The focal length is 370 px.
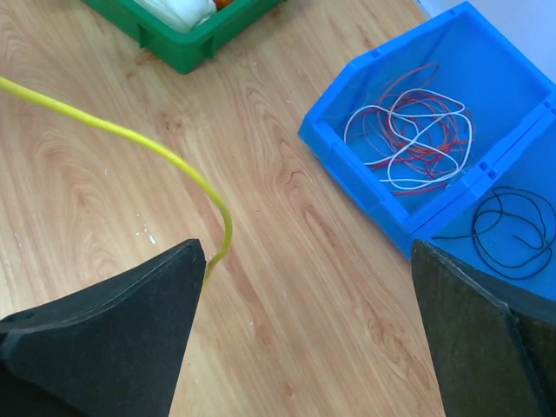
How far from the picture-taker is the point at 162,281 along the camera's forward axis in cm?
11.0

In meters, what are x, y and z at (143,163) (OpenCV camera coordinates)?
(-0.128, -0.043, 0.371)

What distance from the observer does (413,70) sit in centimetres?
43.4

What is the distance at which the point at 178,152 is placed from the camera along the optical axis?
1.257 feet

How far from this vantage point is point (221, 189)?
1.235ft

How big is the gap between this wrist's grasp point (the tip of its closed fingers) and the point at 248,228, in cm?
21.9

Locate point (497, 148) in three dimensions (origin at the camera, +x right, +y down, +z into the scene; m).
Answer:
(0.200, -0.055, 0.321)

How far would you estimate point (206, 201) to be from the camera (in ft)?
1.208

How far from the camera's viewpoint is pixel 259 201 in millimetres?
379

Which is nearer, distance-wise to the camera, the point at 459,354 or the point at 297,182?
the point at 459,354

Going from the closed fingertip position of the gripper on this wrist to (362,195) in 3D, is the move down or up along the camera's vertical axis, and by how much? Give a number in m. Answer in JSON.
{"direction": "up", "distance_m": 0.030}

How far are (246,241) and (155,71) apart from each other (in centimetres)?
21.6

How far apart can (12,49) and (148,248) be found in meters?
0.252

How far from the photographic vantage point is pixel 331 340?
338mm

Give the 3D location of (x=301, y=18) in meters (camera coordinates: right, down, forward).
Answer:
(0.032, -0.257, 0.499)

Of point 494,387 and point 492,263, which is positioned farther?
point 492,263

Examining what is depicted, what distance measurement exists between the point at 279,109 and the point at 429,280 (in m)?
0.340

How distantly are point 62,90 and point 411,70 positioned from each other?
38.0 centimetres

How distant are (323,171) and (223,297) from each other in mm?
171

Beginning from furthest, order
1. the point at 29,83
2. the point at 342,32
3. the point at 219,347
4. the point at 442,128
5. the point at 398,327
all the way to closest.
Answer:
1. the point at 342,32
2. the point at 442,128
3. the point at 29,83
4. the point at 398,327
5. the point at 219,347

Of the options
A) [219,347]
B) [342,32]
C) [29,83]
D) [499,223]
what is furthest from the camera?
[342,32]

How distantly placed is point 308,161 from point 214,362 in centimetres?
22.2

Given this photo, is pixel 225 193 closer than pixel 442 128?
Yes

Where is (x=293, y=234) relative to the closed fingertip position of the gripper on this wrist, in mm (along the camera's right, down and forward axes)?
(9, 8, 223)

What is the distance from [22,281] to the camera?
0.311 m

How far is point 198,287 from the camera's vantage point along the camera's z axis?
0.144m

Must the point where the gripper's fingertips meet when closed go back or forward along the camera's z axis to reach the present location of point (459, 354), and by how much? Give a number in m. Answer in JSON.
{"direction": "back", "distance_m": 0.050}
